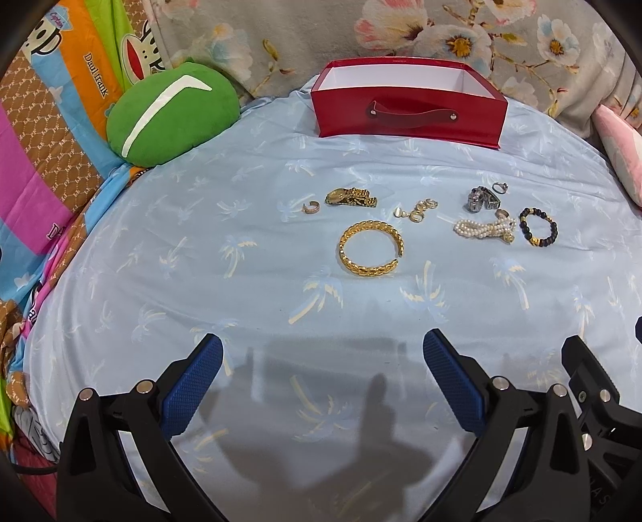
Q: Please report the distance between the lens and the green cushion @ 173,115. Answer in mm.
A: 429 millimetres
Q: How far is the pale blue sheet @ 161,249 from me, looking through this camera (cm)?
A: 26.2 centimetres
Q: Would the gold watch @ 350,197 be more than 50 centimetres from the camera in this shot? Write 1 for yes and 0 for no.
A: 0
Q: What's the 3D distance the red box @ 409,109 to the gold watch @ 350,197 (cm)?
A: 20.6 centimetres
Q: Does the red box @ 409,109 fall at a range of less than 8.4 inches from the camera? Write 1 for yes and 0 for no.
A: 0
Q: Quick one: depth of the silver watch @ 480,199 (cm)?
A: 22.5 centimetres
